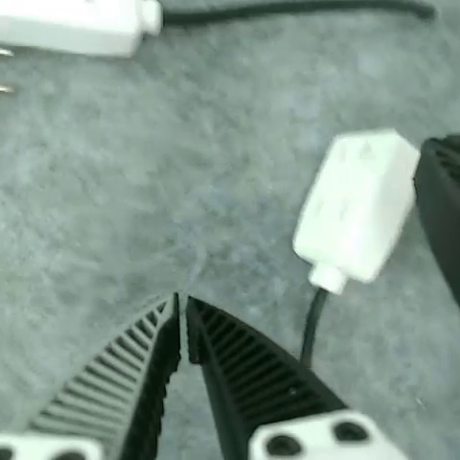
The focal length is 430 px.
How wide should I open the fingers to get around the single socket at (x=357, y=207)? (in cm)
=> approx. 3.7 cm
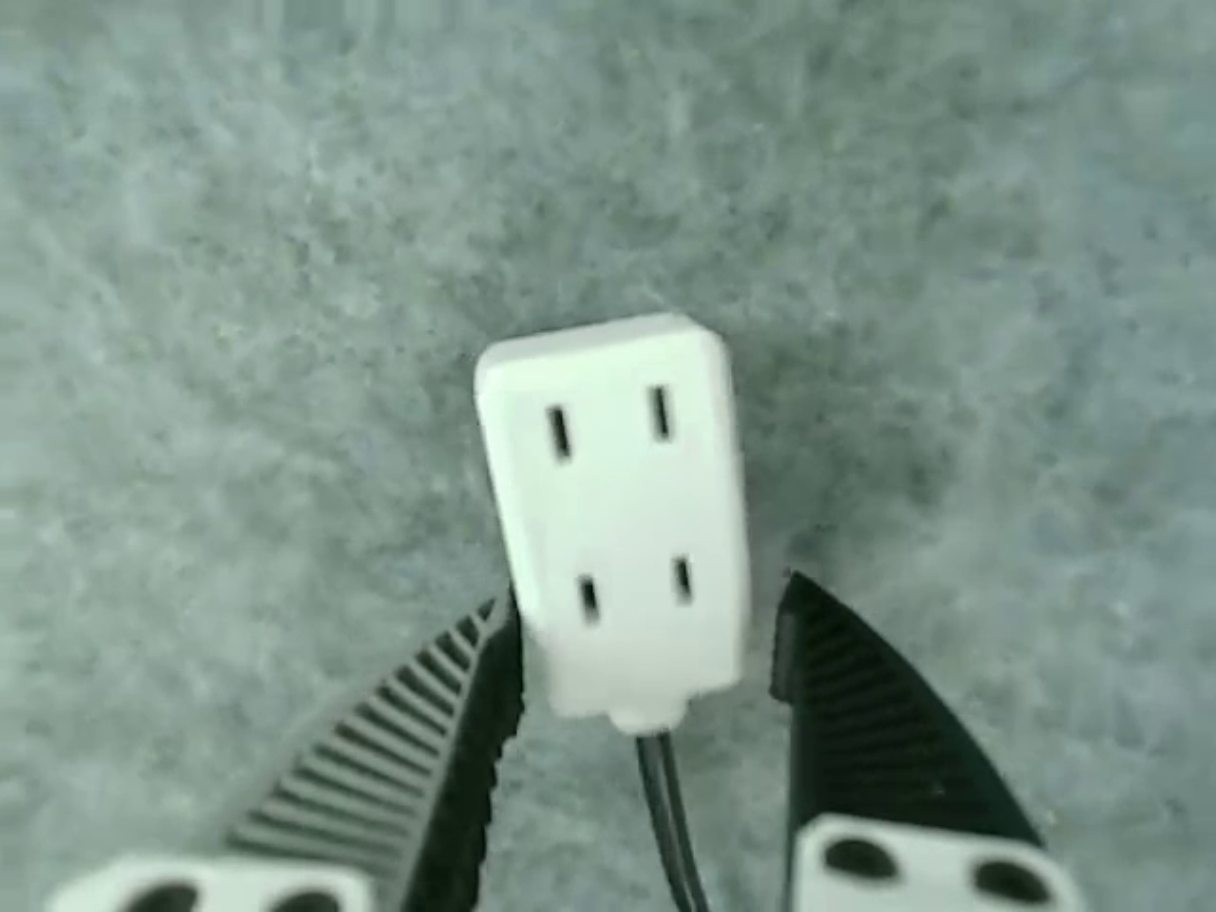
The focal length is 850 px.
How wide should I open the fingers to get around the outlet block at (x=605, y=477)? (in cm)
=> approx. 2.9 cm
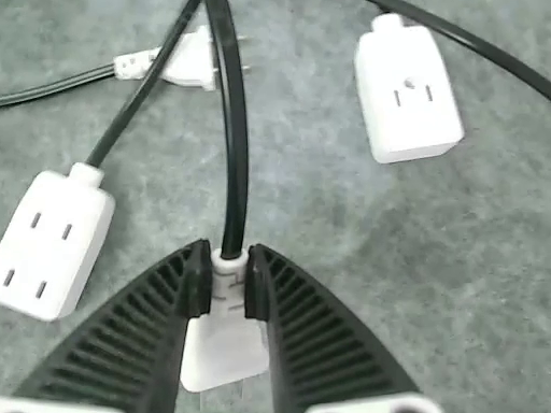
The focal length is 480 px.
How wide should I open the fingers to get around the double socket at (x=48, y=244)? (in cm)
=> approx. 3.2 cm
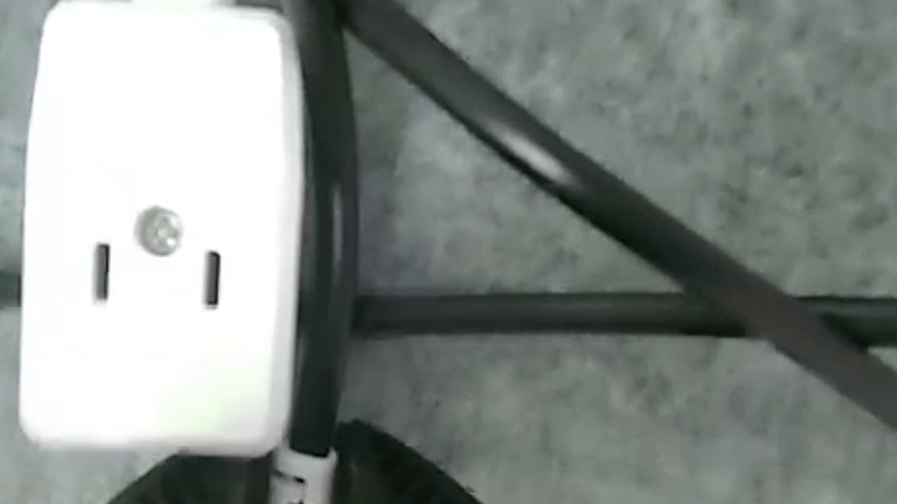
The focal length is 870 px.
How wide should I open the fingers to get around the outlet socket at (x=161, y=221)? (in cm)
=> approx. 3.0 cm
